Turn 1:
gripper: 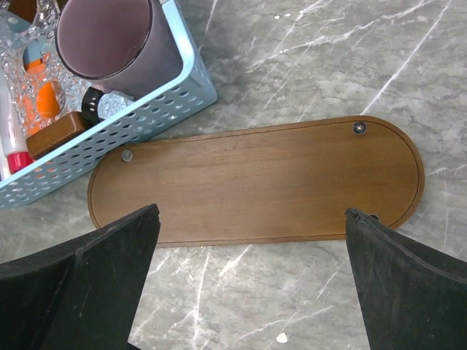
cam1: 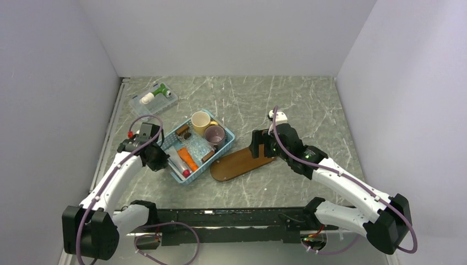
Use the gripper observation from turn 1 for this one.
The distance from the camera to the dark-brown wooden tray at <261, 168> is 28 centimetres.
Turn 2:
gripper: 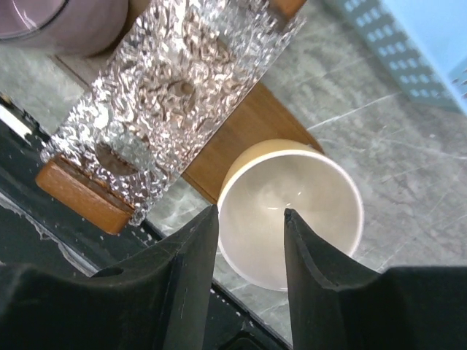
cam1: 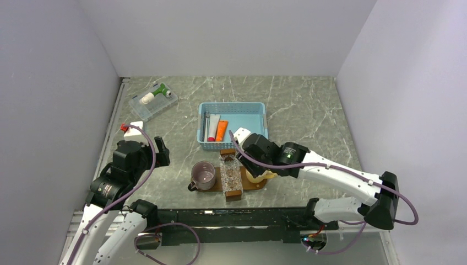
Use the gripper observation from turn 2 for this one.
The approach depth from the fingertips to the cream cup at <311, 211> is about 4 centimetres.
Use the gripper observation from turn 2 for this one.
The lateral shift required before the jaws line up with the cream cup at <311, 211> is 4 centimetres right.
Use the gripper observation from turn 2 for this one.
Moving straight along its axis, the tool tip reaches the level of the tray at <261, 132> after 11 centimetres.
